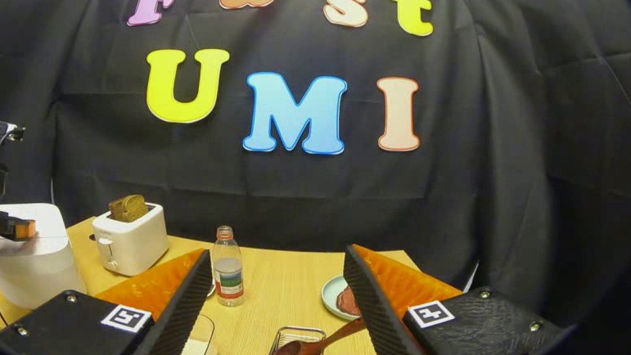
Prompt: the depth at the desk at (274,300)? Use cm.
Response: Approximately 55.1 cm

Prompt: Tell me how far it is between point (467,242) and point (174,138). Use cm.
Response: Approximately 129.0 cm

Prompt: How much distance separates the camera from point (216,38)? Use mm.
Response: Approximately 866 mm

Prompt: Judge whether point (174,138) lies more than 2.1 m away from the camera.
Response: No

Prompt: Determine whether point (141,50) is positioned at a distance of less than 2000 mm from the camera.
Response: Yes

